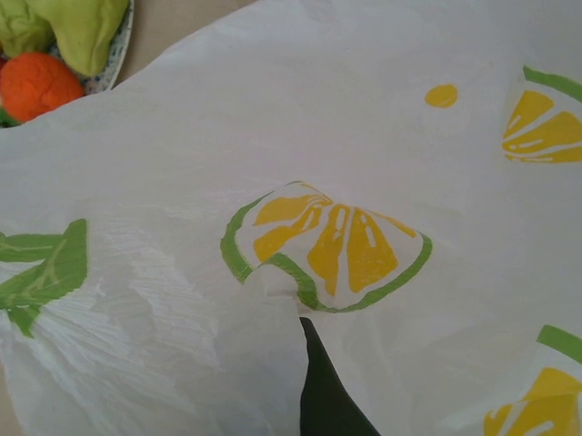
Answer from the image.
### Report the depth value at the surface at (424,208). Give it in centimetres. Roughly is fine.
24 cm

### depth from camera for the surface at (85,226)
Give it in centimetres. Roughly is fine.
28 cm

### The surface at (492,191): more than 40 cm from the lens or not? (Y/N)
N

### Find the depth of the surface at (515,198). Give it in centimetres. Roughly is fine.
23 cm

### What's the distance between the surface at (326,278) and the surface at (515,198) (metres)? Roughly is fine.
0.13 m

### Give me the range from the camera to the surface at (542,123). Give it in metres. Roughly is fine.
0.23 m

